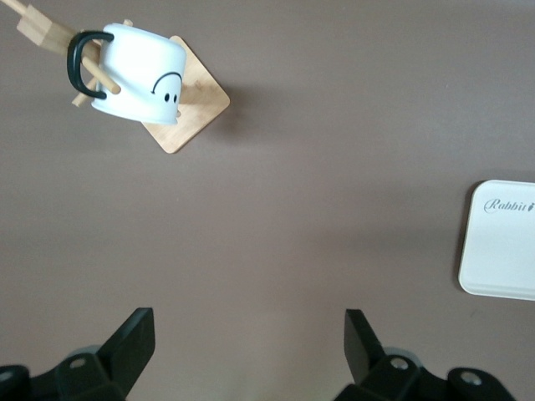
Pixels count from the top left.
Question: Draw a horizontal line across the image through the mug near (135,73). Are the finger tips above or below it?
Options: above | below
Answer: below

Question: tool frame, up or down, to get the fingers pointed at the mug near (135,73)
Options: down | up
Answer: up

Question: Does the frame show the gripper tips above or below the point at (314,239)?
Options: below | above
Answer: below

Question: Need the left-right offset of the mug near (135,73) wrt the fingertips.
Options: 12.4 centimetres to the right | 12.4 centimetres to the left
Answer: 12.4 centimetres to the left

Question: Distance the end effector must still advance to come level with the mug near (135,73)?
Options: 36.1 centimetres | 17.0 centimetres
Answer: 17.0 centimetres

